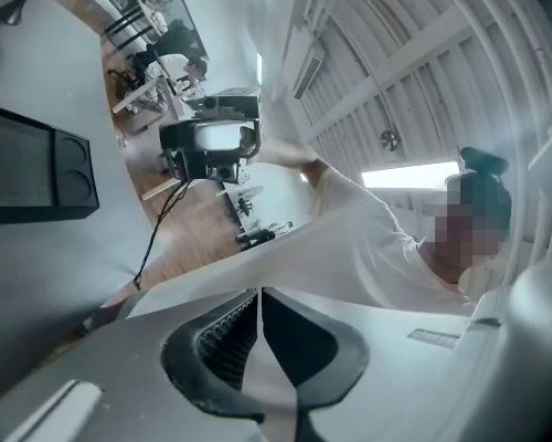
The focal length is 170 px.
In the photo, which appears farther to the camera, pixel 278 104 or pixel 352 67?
pixel 278 104

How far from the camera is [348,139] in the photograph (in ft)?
8.486

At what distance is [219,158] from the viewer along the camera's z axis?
8.01 inches

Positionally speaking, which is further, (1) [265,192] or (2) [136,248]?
(1) [265,192]

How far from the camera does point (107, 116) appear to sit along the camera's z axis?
37.4 cm

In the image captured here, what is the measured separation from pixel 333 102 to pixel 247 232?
133.64 inches

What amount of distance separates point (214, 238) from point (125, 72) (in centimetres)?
303.1

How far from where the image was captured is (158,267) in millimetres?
1364

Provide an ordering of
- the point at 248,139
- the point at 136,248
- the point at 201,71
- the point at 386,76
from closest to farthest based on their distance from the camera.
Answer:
the point at 248,139 → the point at 136,248 → the point at 386,76 → the point at 201,71

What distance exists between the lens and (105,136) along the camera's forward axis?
365mm

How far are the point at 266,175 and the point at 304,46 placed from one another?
2.738 meters

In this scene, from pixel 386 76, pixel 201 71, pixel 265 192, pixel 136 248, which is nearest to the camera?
pixel 136 248

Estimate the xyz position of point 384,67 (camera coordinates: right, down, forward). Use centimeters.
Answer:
(104.8, -131.7, 103.2)

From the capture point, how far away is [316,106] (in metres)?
2.891

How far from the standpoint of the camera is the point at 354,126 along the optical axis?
2.259 meters

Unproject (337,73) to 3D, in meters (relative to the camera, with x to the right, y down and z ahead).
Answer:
(0.973, -2.084, 1.853)

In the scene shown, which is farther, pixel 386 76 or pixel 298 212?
pixel 298 212

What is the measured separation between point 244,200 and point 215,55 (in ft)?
12.378

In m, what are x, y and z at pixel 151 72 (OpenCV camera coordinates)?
(-1.404, -1.716, 1.158)

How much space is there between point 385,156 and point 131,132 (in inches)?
129.27

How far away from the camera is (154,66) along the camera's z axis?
1.137 m

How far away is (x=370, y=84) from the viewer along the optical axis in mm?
1288

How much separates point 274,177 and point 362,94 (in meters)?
2.739
